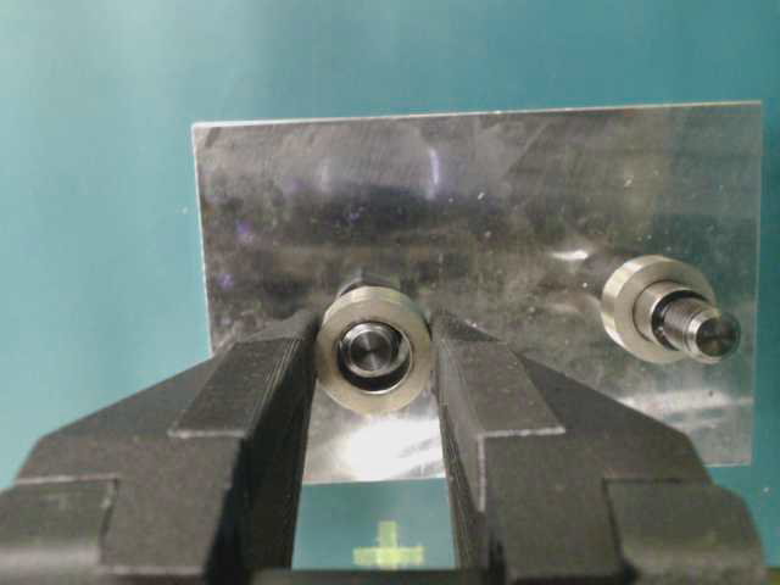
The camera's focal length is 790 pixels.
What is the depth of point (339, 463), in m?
0.218
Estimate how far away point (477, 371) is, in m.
0.114
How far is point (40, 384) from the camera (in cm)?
23.9
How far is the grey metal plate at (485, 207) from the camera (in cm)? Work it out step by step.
Real span ≈ 14.6 cm
Opposite edges: (209, 301), (755, 282)
Apparent span = √((755 - 209)² + (301 - 282)²) = 546 px
Depth = focal length × real span / apparent span = 790 × 14.6 / 546 = 21.1 cm
